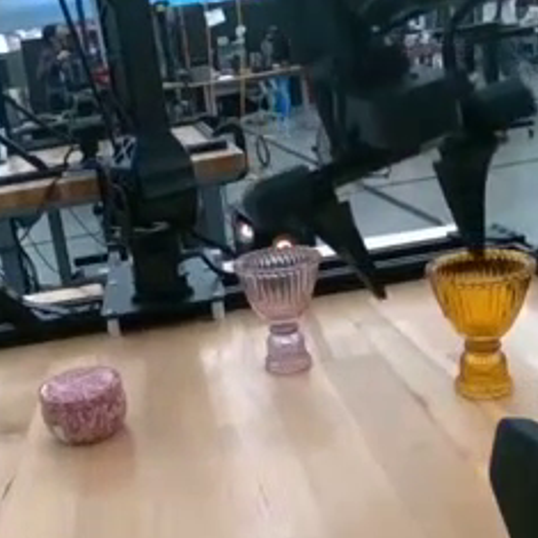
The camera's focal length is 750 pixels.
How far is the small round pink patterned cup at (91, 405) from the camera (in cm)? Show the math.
True size ≈ 5.9 cm
Endpoints: (42, 405), (124, 405)
Size in pixels = 124 - 42 = 82 px
Depth = focal length × true size / size in pixels = 750 × 5.9 / 82 = 54.0 cm
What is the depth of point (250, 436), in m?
0.511
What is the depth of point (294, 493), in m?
0.440
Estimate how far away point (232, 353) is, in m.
0.659
